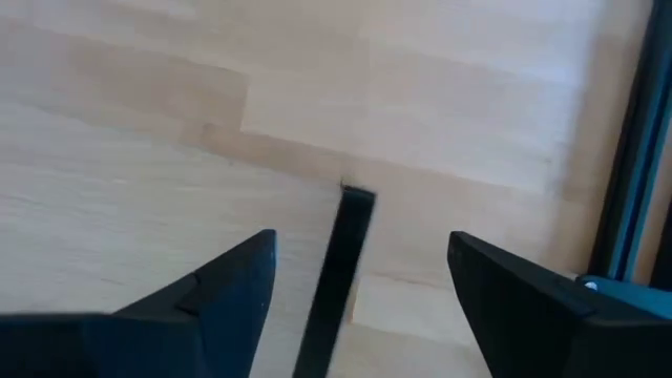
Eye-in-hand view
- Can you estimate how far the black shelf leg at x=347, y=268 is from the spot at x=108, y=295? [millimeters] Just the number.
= 205
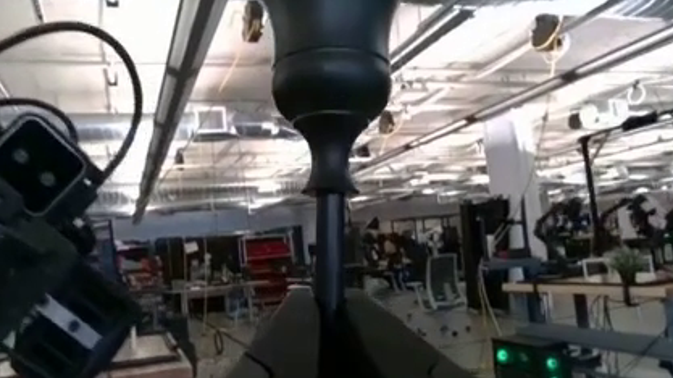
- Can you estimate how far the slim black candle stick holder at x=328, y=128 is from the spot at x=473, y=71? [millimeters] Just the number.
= 5678
